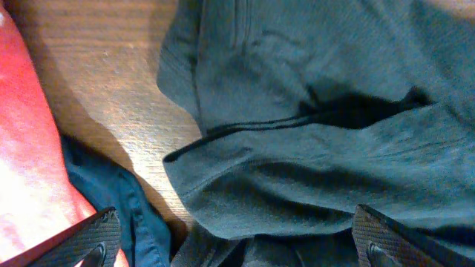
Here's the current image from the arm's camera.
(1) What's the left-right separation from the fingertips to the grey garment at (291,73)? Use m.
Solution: 0.032 m right
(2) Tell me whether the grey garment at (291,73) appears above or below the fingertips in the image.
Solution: above
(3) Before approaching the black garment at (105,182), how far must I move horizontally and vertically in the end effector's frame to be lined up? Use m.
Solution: 0.088 m left, 0.027 m down
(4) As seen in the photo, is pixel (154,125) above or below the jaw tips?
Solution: above
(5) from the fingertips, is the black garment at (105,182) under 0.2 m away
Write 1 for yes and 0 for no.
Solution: 1
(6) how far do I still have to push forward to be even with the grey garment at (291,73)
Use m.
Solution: 0.071 m
